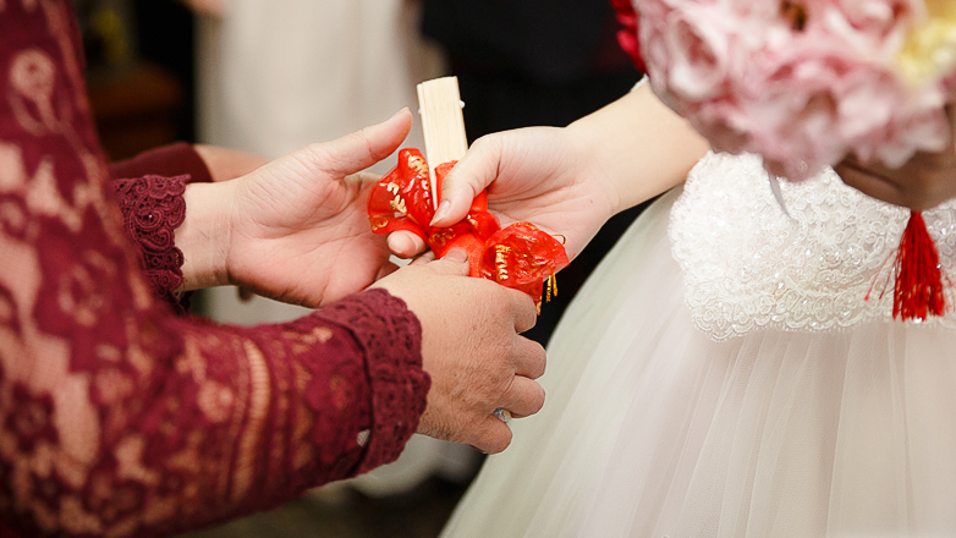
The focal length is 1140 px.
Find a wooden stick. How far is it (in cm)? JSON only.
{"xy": [441, 124], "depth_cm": 68.8}
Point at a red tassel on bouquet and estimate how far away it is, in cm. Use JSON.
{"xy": [918, 274], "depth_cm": 61.1}
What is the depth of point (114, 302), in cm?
48.7
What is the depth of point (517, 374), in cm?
65.4
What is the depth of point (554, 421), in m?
0.753
